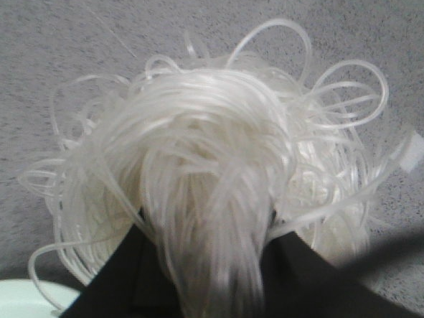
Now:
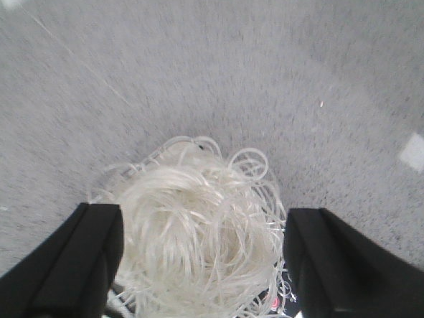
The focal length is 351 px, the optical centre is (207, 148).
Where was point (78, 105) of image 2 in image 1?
[78, 53]
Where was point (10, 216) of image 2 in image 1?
out of view
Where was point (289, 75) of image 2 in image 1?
[319, 45]
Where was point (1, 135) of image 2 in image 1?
out of view
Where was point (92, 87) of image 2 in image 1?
[95, 35]
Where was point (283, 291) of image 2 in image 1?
hidden
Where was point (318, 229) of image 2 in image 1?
on the gripper
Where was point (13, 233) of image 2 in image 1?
out of view
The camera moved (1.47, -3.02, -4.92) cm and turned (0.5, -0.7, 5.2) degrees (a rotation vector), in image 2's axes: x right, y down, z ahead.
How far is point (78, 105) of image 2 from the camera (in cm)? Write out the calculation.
In image 1: (78, 53)
Lens distortion: small
Without the rotation = (78, 53) rotated by (-0.5, 0.7, -5.2) degrees = (75, 68)
Parallax in y = 68 - 105 = -37 px
Pixels from centre = 68 - 148 = -80 px
Depth = (focal length · move down - pixels from centre · move ahead) / parallax = (351 · (-3.02) - (-80) · (-4.92)) / (-37) = (-1060.02 - 393.6) / (-37) = -1453.62 / (-37) = 39.3 cm
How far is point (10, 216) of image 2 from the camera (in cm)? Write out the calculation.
In image 1: out of view, so can't triangulate
Depth ≈ 33.1 cm
